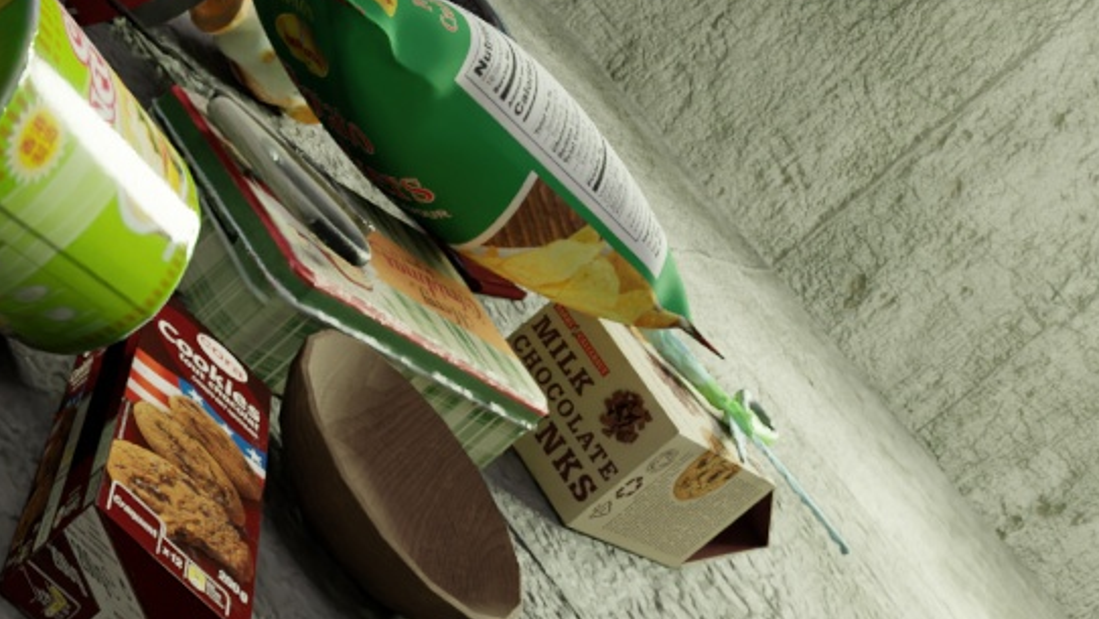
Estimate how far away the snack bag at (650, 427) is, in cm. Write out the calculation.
Opposite edges: (531, 315), (763, 547)
Physical size across the view ≈ 16.9 cm
Size in pixels = sqrt((763 - 531)^2 + (547 - 315)^2) = 328 px
Focal length ≈ 1860 px
Distance from the camera = focal length * physical size / size in pixels = 1860 * 16.9 / 328 = 95.8 cm
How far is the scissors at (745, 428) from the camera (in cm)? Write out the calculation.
Opposite edges: (647, 329), (849, 546)
Physical size across the view ≈ 15.2 cm
Size in pixels = sqrt((849 - 647)^2 + (546 - 329)^2) = 296 px
Distance from the camera = focal length * physical size / size in pixels = 1860 * 15.2 / 296 = 95.5 cm
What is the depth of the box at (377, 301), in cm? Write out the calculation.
Opposite edges: (156, 101), (540, 420)
Physical size across the view ≈ 19.9 cm
Size in pixels = sqrt((540 - 156)^2 + (420 - 101)^2) = 499 px
Distance from the camera = focal length * physical size / size in pixels = 1860 * 19.9 / 499 = 74.2 cm
